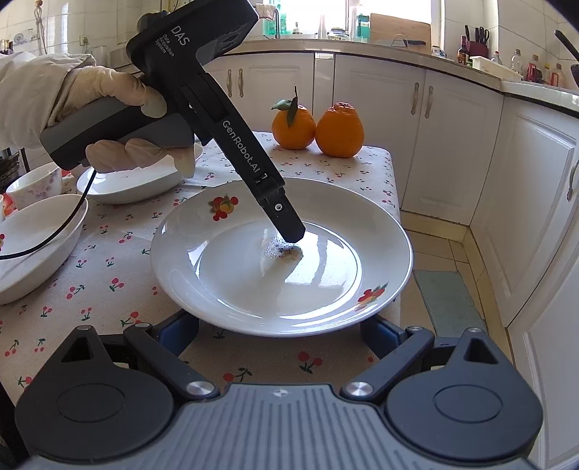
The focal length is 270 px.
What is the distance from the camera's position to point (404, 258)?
144 millimetres

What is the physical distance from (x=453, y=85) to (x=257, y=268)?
1.161 metres

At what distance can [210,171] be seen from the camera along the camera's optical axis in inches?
14.23

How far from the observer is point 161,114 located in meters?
0.166

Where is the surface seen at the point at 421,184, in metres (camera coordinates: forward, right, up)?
(1.093, 0.648, 0.294)

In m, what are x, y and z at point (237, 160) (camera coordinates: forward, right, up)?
(0.150, -0.025, 0.051)

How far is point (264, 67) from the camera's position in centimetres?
101.3

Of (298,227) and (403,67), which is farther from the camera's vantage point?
(403,67)

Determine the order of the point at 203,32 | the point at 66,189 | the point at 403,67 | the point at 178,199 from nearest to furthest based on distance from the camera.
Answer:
the point at 203,32, the point at 178,199, the point at 66,189, the point at 403,67

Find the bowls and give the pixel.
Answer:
(45,260)

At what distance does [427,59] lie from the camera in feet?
2.416

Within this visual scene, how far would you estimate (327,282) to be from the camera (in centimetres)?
16.5

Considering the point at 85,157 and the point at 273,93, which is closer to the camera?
the point at 85,157

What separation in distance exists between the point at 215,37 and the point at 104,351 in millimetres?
181

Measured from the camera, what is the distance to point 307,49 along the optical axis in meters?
0.886

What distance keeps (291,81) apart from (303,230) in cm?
111.4

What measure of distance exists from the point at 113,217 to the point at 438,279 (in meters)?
1.103

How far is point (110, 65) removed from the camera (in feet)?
4.082
